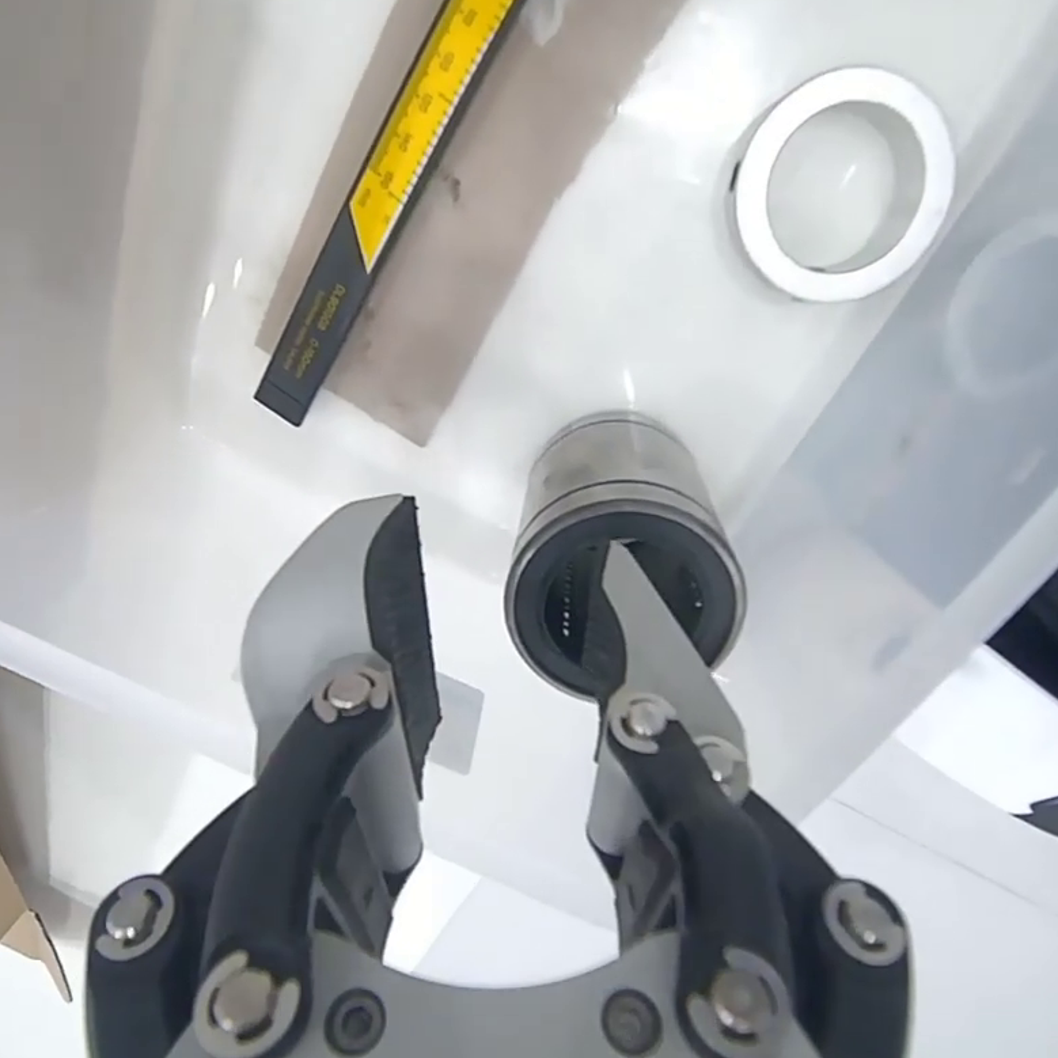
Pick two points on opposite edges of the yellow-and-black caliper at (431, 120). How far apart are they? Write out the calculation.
Real size ≈ 1.6 cm
Opposite edges: (394, 101), (452, 132)
Size in the image = √((452 − 394)² + (132 − 101)²) = 66 px
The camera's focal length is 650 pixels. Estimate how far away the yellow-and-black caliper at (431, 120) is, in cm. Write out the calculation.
Depth = focal length × real size / size in the image = 650 × 1.6 / 66 = 15.8 cm
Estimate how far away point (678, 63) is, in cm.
15.0
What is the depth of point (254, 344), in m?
0.194
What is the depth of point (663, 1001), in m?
0.061
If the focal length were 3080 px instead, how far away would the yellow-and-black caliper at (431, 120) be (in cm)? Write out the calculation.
Depth = focal length × real size / size in the image = 3080 × 1.6 / 66 = 74.7 cm
